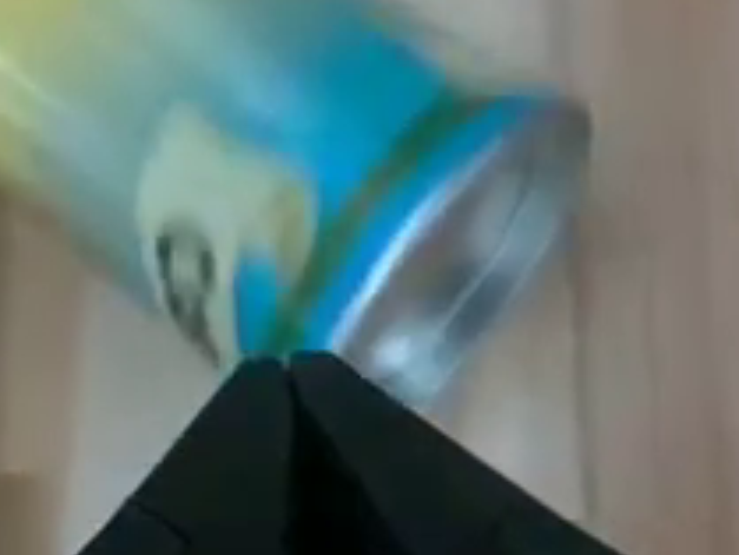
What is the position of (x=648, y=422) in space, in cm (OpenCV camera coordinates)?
(4.5, 2.4, 20.4)

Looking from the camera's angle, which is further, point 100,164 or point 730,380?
point 730,380

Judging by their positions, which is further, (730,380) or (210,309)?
(730,380)

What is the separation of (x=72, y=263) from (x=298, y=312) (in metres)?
0.093

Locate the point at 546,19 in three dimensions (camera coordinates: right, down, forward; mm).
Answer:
(32, -49, 221)

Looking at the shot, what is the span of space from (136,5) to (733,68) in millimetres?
106

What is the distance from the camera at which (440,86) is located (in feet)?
0.546

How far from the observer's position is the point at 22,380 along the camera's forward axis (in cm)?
23.3

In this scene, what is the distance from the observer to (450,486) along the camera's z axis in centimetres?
7.9

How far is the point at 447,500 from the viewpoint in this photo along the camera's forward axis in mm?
77

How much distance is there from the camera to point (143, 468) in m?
0.224

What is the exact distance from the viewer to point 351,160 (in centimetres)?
16.1

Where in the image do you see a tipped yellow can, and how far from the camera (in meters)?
[217,174], 0.167 meters

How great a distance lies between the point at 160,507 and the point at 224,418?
1.6 centimetres

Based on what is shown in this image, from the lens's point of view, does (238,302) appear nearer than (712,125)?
Yes

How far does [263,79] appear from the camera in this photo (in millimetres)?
168

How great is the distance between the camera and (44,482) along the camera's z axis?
0.228 metres
